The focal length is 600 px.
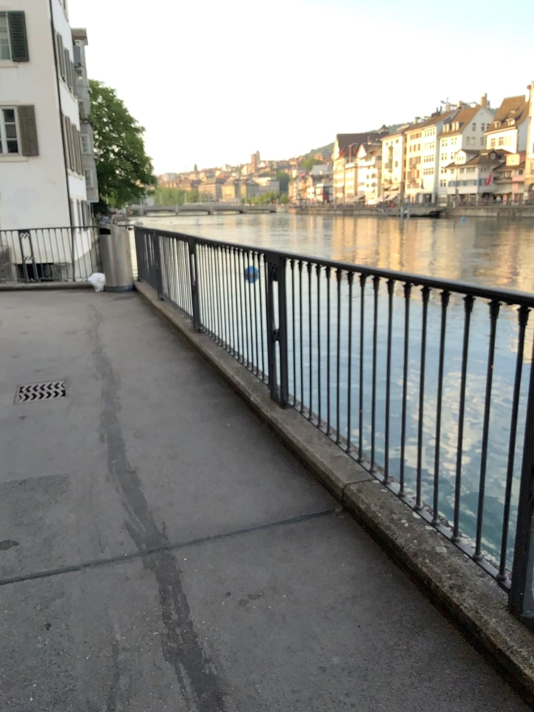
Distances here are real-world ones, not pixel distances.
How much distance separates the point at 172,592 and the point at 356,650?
0.72m

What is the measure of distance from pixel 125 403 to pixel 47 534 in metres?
1.85

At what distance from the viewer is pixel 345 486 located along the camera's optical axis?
2789mm

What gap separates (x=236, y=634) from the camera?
204 cm

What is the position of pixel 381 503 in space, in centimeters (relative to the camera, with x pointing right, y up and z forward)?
(49, -65, 259)

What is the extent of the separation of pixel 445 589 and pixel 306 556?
607 mm

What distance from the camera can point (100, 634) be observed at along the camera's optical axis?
2.05m

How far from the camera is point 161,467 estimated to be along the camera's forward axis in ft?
10.9

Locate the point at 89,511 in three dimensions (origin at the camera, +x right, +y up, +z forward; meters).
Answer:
(-0.86, -0.76, 2.87)

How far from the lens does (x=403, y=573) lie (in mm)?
2324

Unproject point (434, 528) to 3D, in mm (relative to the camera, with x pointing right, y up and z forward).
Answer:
(646, -680, 2334)

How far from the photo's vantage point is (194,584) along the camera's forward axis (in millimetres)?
2305

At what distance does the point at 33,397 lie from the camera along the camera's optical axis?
15.5ft

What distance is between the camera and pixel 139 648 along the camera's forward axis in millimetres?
1982

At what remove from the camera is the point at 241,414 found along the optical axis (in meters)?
4.17

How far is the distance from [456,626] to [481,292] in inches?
44.5

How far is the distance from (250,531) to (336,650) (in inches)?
31.1
